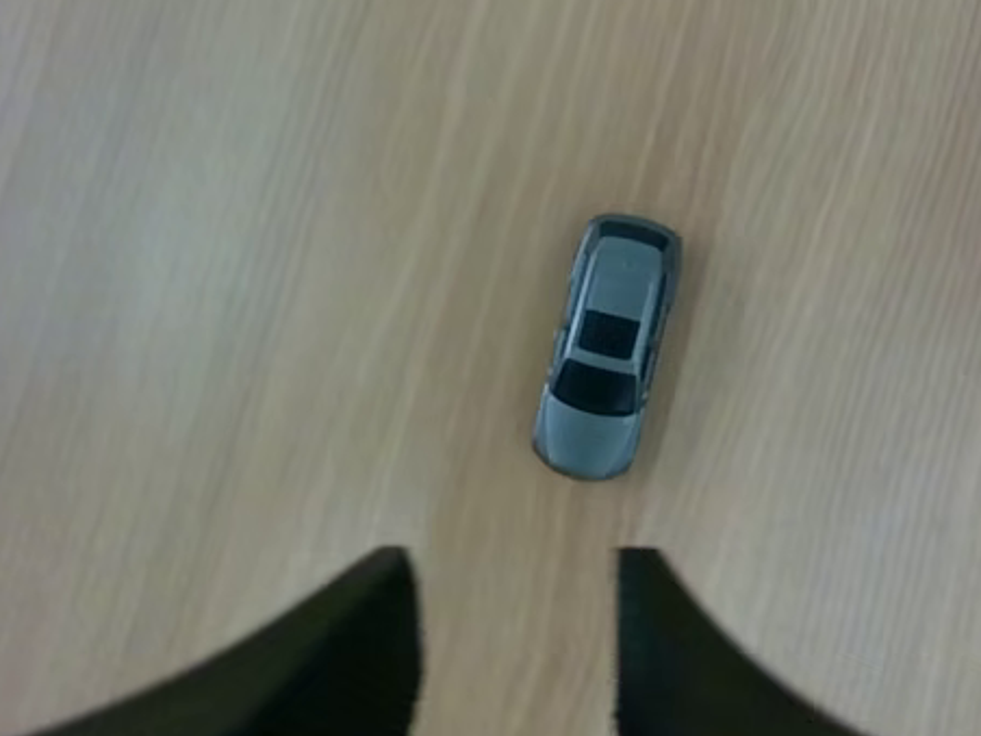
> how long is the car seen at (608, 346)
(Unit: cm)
Around 6.7 cm
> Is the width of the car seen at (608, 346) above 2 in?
No
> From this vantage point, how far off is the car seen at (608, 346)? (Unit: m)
Around 0.207 m
